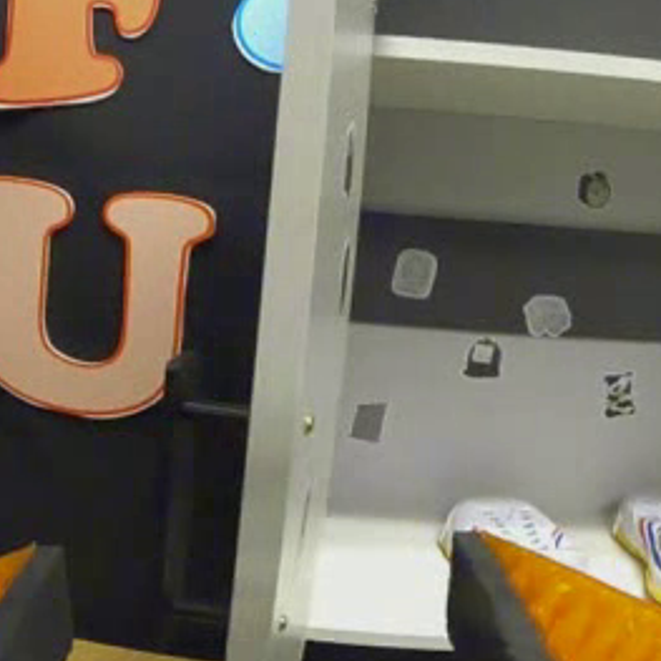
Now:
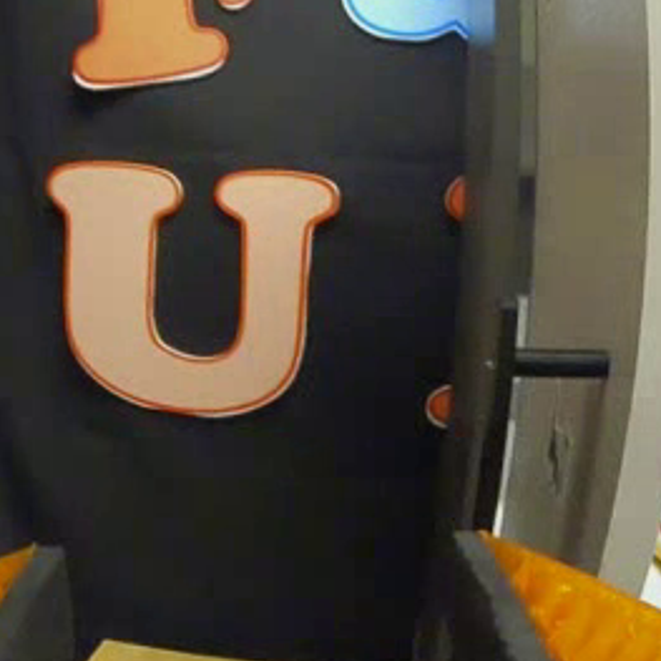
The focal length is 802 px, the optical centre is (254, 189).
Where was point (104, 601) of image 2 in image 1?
out of view
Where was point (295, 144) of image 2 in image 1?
[179, 168]
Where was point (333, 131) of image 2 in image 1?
[214, 157]
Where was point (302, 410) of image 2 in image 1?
[174, 416]
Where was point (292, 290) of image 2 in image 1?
[170, 304]
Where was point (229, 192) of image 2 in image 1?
[116, 211]
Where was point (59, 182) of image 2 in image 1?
out of view
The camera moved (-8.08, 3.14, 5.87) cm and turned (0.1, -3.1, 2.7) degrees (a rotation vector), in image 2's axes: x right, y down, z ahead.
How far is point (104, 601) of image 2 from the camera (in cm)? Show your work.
Same point in image 1: out of view, so can't triangulate
Depth: about 92.8 cm
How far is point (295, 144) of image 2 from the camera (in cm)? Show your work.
Same point in image 1: (179, 168)
Lens distortion: small
Without the rotation = (179, 168) rotated by (-0.1, 3.1, -2.7) degrees = (222, 172)
Disparity in x = 222 - 295 = -73 px
Pixels from centre = 222 - 254 = -32 px
Depth = (focal length * move right - pixels from centre * move ahead) / disparity = (802 * (-8.08) - (-32) * 5.87) / (-73) = (-6480.16 - (-187.84)) / (-73) = -6292.32 / (-73) = 86.2 cm
